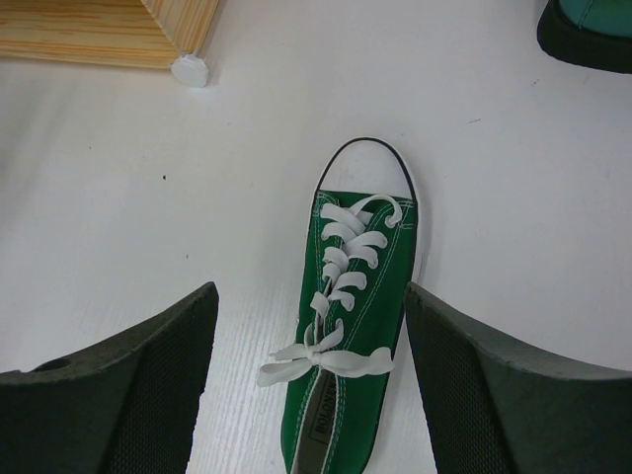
1. Left or right: which way must the jaws travel to line up with the green sneaker located at <362, 254>?
Right.
2. How much further along its pointing direction must the tool tip go to reach the level of the green sneaker located at <362, 254>?
About 8 cm.
3. does the white round corner connector fall within 13 cm of gripper tips
Answer yes or no.
No.
